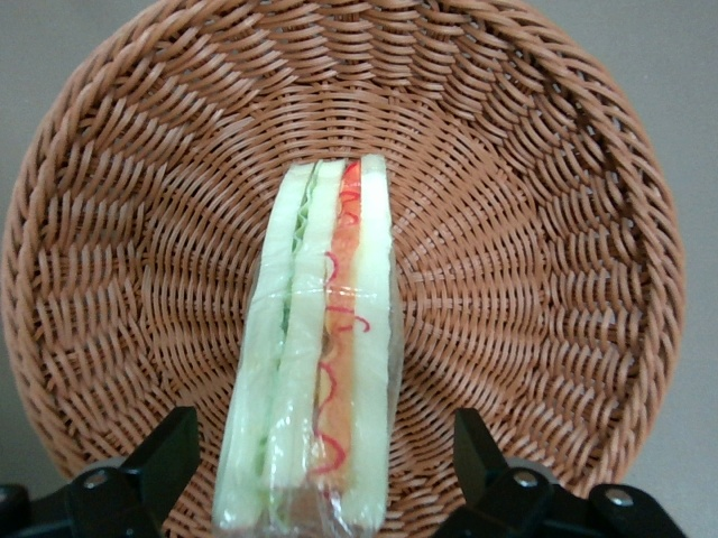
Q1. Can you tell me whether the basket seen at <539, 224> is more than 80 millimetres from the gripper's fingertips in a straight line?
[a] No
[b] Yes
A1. b

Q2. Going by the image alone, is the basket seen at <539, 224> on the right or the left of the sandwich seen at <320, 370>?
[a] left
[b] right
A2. b

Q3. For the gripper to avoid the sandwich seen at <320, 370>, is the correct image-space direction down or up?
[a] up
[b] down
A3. b

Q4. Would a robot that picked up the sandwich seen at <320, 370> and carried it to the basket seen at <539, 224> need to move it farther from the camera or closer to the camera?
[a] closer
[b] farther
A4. b

